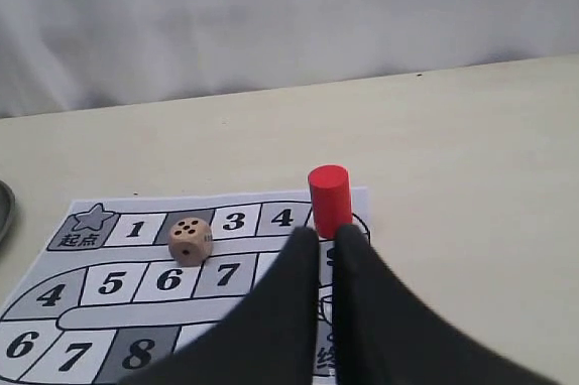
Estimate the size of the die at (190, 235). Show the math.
Real size ≈ 4.0 cm
Endpoints: (190, 218), (190, 266)
Size in pixels = 266 − 218 = 48 px
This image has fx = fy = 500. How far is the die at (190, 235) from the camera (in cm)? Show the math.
Distance = focal length × real size / size in pixels = 500 × 4.0 / 48 = 41.7 cm
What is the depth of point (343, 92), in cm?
67.2
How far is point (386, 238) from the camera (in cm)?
41.5
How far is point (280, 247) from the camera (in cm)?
41.9
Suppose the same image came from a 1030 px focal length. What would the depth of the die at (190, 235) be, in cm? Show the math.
Distance = focal length × real size / size in pixels = 1030 × 4.0 / 48 = 85.8 cm
